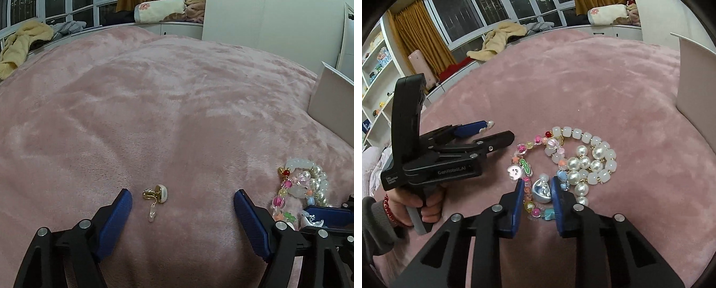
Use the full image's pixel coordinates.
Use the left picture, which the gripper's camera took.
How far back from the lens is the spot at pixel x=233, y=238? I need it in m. It's about 0.081 m away.
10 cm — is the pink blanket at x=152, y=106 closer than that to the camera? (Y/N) N
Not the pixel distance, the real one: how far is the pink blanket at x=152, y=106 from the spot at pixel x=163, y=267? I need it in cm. Around 13.8 cm.
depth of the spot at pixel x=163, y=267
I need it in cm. Roughly 6.8 cm.
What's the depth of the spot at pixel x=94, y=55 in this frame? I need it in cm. About 26.4 cm.
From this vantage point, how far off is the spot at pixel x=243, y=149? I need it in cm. Maybe 13.5 cm.
